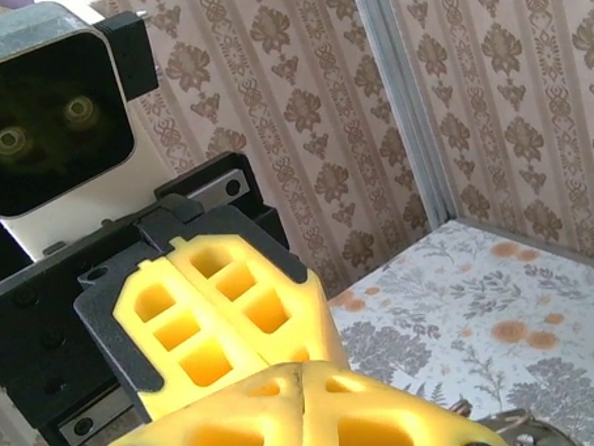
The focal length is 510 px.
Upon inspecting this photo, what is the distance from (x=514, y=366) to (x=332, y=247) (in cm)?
38.7

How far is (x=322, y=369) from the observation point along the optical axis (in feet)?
0.286

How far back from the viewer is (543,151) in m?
0.703

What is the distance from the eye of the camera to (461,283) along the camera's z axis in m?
0.761

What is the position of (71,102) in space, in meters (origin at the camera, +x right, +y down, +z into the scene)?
(-0.056, -0.030, 0.125)

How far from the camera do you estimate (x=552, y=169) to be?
0.707m

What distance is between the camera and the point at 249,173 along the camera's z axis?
0.186m

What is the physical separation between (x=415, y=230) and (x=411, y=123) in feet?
0.687

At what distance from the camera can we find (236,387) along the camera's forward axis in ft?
0.270

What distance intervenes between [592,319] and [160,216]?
0.609 metres

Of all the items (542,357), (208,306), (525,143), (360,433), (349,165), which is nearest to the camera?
(360,433)

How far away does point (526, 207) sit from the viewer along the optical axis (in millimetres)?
794

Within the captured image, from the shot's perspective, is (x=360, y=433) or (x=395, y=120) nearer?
(x=360, y=433)

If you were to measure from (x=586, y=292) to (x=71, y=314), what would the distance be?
2.169 feet

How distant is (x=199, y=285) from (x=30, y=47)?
0.222 feet

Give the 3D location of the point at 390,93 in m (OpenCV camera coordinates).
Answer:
(0.162, -0.225, 0.875)

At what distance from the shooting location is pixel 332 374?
0.085 m

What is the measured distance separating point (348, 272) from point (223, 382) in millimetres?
832

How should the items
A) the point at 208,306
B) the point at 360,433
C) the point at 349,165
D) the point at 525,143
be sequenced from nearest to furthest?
1. the point at 360,433
2. the point at 208,306
3. the point at 525,143
4. the point at 349,165

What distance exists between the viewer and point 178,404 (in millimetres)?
109

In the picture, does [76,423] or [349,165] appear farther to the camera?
[349,165]

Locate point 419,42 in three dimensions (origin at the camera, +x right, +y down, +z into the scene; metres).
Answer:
(0.196, -0.289, 0.802)

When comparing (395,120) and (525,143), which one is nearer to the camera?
(525,143)
